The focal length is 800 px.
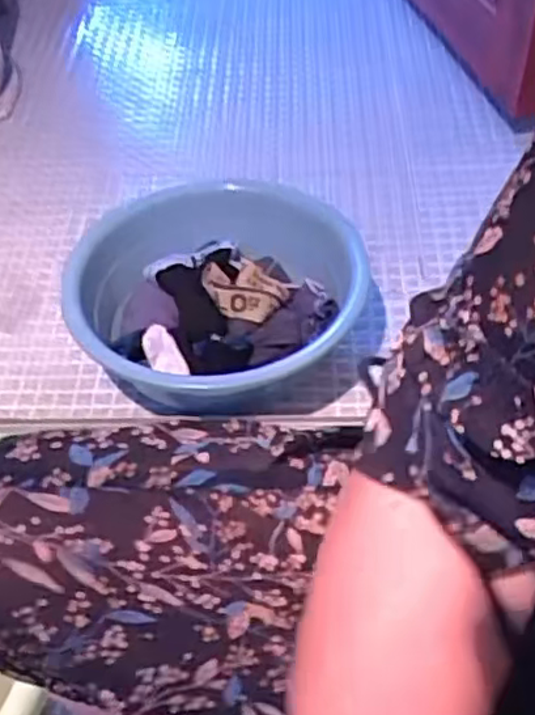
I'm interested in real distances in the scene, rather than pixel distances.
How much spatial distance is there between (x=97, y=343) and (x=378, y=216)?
1.743 feet

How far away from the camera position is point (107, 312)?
105.0 centimetres

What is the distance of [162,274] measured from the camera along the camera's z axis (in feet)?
3.24

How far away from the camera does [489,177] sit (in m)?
1.24

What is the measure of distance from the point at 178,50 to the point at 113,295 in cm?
71.2

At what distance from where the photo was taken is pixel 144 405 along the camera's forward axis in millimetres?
965

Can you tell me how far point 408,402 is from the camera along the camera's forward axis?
12.15 inches

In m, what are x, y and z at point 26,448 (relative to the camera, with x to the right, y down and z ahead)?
(-0.112, 0.042, 0.366)

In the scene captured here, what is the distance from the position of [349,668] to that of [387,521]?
0.190 feet

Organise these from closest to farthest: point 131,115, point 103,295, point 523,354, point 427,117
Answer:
point 523,354
point 103,295
point 427,117
point 131,115

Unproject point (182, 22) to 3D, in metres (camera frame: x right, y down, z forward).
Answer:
(-0.167, -0.654, 1.601)

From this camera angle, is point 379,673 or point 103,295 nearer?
point 379,673

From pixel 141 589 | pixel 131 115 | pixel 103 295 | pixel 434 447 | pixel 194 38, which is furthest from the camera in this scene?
pixel 194 38

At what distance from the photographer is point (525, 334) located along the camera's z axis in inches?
10.15

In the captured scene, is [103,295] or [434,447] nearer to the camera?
[434,447]

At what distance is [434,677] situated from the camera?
0.29m

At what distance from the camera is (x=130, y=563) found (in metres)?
0.34

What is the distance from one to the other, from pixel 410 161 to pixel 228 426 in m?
0.91

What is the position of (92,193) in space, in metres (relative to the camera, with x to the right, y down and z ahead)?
(-0.278, -0.259, 1.277)

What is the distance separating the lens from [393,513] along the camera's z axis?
12.33 inches

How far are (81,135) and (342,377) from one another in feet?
2.27

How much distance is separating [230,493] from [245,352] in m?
0.57

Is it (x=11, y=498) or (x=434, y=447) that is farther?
(x=11, y=498)
